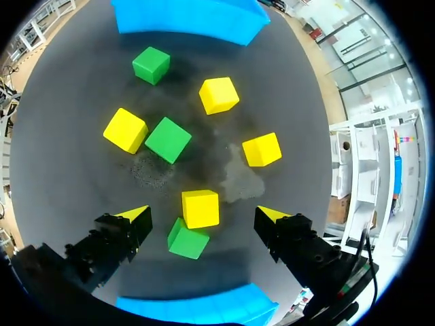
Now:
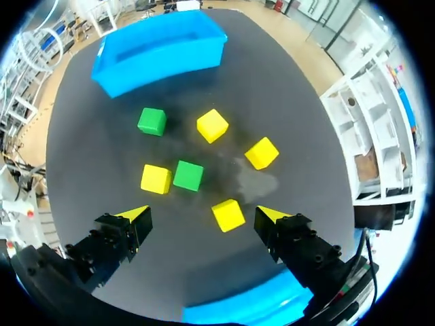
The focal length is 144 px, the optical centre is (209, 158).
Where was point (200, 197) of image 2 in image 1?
[173, 175]
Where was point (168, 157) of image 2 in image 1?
[151, 110]
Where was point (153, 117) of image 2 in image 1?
[154, 58]
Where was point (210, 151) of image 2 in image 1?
[204, 124]
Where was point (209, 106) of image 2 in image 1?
[223, 74]
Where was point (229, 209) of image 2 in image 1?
[204, 202]
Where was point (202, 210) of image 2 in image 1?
[169, 191]
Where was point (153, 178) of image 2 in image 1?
[123, 127]
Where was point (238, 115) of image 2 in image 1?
[249, 99]
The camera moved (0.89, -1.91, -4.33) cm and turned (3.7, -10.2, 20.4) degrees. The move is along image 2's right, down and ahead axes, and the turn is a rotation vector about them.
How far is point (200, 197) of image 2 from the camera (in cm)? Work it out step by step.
In image 1: (173, 175)
Lens distortion: small
Without the rotation = (173, 175) rotated by (-3.7, 10.2, -20.4) degrees = (208, 191)
Shift in x = 208 − 200 = 8 px, too small to triangulate
Depth by eye ≈ 18.5 cm
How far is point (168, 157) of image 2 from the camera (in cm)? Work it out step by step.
In image 1: (151, 110)
Lens distortion: too large to triangulate
Depth by eye ≈ 19.4 cm
